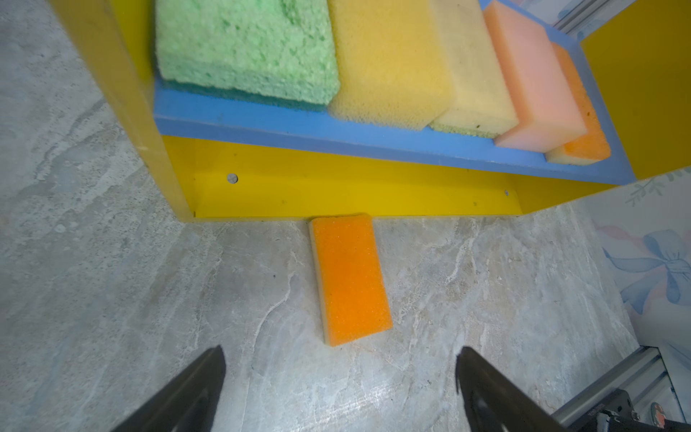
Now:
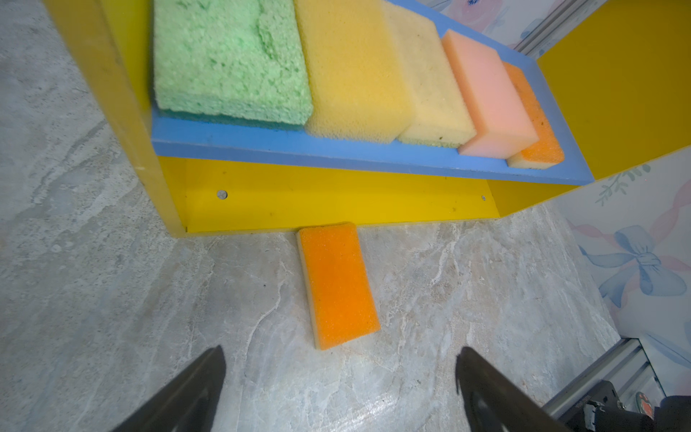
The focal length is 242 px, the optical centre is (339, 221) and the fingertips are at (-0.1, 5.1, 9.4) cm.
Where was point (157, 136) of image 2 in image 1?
[160, 111]
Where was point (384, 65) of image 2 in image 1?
[421, 38]
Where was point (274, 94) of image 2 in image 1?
[296, 66]
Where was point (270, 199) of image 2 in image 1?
[283, 185]
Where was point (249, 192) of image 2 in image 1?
[261, 177]
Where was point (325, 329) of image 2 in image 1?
[336, 325]
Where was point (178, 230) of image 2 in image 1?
[185, 214]
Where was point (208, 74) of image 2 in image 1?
[220, 38]
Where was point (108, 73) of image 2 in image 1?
[96, 28]
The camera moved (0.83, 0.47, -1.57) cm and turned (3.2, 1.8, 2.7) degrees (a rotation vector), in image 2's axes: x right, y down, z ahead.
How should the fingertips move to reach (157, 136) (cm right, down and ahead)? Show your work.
Match in image 1: (160, 111)
Lens distortion: small
With the camera's turn undone = (160, 111) rotated by (-3.2, -1.8, -2.7) degrees = (148, 133)
Disparity in x = 148 − 157 = -9 px, too small to triangulate
Estimated depth ≈ 11.0 cm
Right of the camera ≈ -8.3 cm
Down from the camera ≈ -3.7 cm
From the fingertips = (right, down, depth) − fingertips = (-8.3, -3.7, 11.0) − (-0.1, 5.1, 9.4) = (-8.2, -8.8, 1.6) cm
Is that point where the fingertips would close? no
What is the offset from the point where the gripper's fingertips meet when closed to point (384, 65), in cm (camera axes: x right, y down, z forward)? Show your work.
Match in image 1: (421, 38)
Lens distortion: small
With the camera's turn undone = (421, 38) rotated by (-3.2, -1.8, -2.7) degrees = (402, 57)
Disparity in x = 402 − 384 = 18 px
Pixels from centre = 402 − 339 = 63 px
Depth = (focal length × move right − pixels from centre × move ahead) ÷ disparity = (242 × 0.83 − 63 × (-1.57)) ÷ 18 = (200.86 − (-98.91)) ÷ 18 = 299.77 ÷ 18 = 16.7 cm
Right of the camera ≈ 3.1 cm
Down from the camera ≈ -10.2 cm
From the fingertips = (right, down, depth) − fingertips = (3.1, -10.2, 16.7) − (-0.1, 5.1, 9.4) = (3.2, -15.3, 7.3) cm
Is that point where the fingertips would close? no
